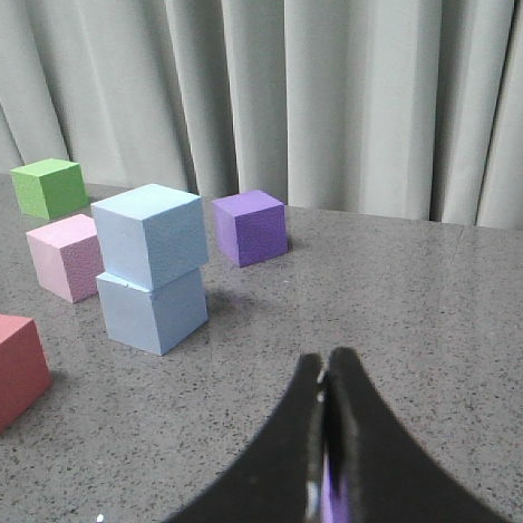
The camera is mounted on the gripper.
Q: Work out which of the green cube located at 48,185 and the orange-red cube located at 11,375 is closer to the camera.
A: The nearer one is the orange-red cube.
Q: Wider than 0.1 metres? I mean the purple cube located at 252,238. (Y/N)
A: N
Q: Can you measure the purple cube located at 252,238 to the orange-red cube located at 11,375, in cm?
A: Straight line: 26.3 centimetres.
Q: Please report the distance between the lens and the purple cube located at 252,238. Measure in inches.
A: About 23.0 inches from the camera.
